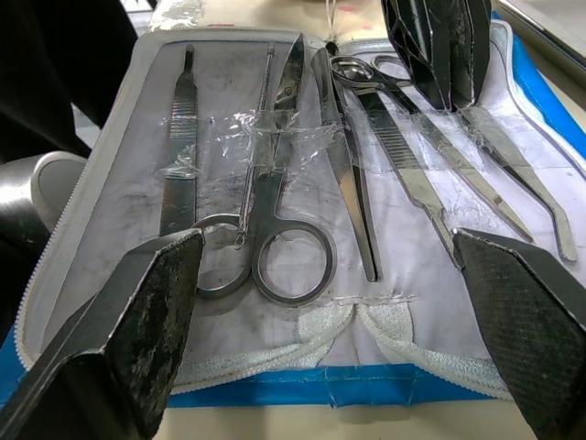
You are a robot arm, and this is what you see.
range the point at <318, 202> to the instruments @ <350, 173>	1.4 cm.
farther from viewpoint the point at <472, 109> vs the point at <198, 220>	The point at <472, 109>.
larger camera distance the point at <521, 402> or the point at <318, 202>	The point at <318, 202>.
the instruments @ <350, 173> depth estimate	11.4 cm.
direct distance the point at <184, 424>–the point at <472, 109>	13.4 cm.
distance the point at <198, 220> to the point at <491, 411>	8.6 cm.
